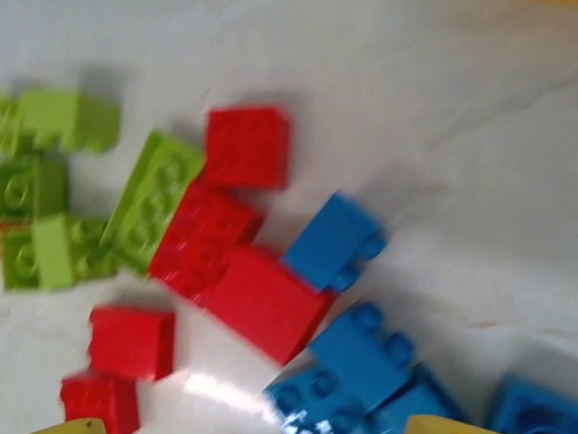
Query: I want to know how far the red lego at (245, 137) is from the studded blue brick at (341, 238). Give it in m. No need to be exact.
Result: approx. 0.06 m
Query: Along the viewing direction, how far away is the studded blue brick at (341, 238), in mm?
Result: approx. 160 mm
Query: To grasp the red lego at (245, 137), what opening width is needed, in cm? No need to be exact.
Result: approx. 3 cm
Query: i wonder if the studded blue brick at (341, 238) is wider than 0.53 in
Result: yes
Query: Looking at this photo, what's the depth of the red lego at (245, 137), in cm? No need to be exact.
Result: approx. 18 cm
